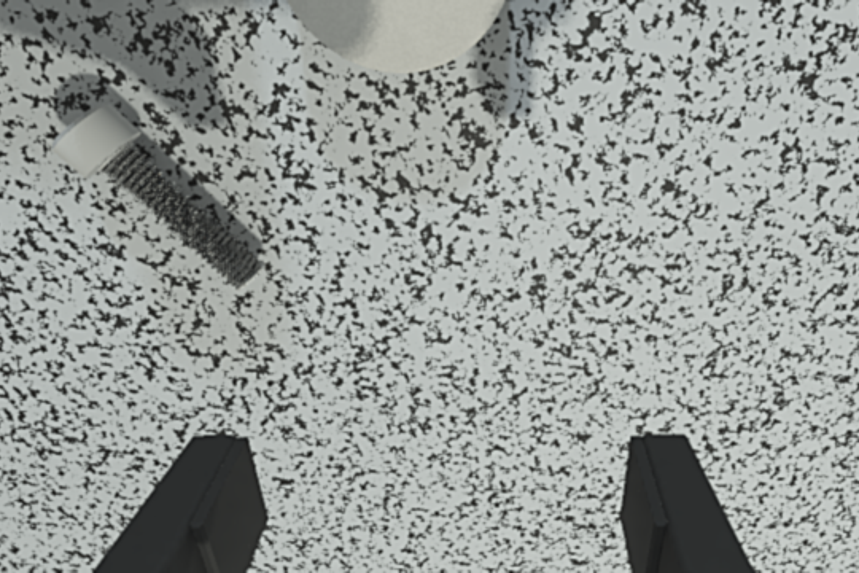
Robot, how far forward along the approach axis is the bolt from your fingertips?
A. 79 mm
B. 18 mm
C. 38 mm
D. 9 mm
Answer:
A
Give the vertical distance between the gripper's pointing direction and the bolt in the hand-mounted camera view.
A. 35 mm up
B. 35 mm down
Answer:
A
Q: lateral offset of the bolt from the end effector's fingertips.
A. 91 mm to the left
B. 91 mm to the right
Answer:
A
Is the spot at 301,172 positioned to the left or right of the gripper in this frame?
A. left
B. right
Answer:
A
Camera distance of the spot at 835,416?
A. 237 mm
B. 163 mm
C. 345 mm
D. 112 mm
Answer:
A
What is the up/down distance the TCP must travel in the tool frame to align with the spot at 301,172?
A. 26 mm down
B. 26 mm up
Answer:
B
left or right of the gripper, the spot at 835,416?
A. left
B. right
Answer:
B
